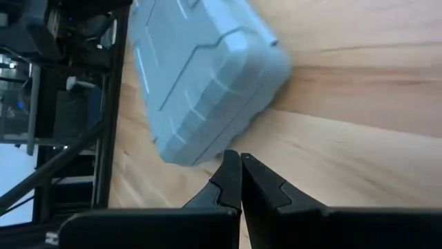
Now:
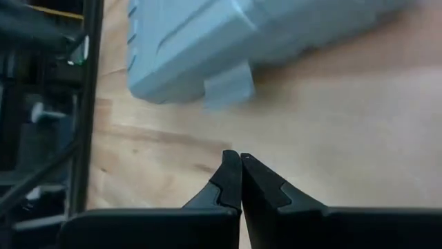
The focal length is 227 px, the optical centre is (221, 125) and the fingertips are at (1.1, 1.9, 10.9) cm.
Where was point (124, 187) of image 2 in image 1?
[143, 174]
